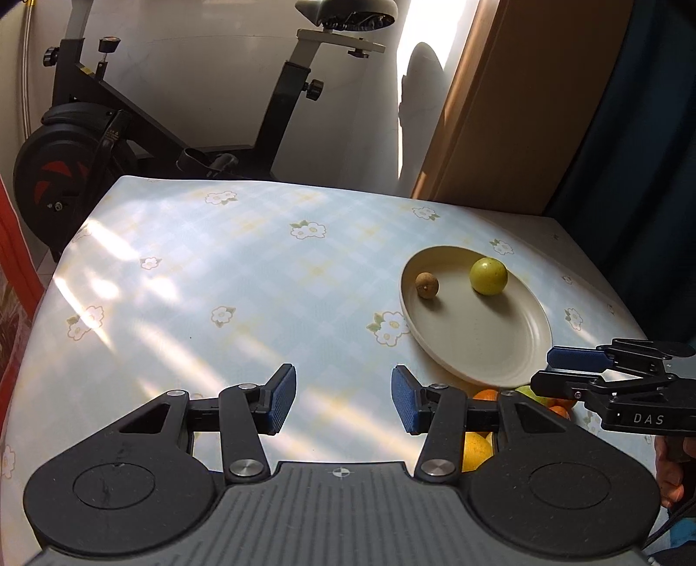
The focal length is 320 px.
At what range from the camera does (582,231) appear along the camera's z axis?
602 millimetres

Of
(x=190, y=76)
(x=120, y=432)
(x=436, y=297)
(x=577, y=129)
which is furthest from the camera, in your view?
(x=190, y=76)

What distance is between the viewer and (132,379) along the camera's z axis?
8.81 inches

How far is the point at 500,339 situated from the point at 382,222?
225 millimetres

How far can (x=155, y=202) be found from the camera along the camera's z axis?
0.385 meters

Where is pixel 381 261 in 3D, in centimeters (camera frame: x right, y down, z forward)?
(4.6, -4.0, 38.9)

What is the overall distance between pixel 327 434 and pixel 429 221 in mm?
357

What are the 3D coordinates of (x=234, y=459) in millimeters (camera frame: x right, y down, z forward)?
(-24, 37, 63)

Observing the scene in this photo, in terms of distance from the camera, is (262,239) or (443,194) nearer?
(262,239)

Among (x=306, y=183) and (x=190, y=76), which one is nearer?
(x=190, y=76)

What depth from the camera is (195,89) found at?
788 millimetres

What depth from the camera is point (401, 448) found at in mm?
239

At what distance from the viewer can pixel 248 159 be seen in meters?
0.746

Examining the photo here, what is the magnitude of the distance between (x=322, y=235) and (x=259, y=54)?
0.775 m

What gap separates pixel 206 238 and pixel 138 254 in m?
0.085

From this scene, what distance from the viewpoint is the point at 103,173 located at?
61.0cm

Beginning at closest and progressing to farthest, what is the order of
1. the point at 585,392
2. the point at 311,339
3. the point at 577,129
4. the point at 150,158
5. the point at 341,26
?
the point at 585,392 < the point at 311,339 < the point at 577,129 < the point at 341,26 < the point at 150,158

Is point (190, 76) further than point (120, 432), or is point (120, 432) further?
point (190, 76)

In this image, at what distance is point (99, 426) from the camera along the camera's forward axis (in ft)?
0.618

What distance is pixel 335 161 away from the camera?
1101 millimetres

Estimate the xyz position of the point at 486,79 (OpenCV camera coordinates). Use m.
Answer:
(0.224, -0.339, 0.393)

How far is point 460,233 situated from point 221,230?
0.344 meters

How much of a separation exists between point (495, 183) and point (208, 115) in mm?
867
